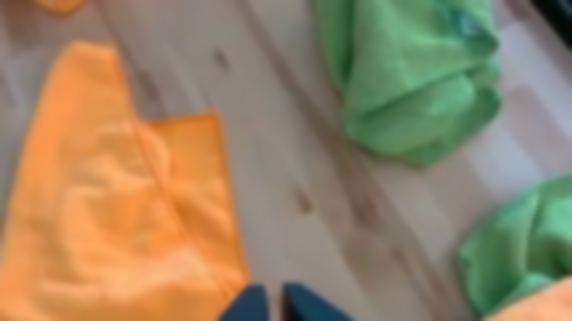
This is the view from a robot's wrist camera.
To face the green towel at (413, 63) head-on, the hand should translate 5 in to the right and 2 in up.
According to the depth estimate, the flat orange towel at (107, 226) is 13 in from the camera.
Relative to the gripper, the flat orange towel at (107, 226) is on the left.
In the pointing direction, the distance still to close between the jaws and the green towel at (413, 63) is 11 in.
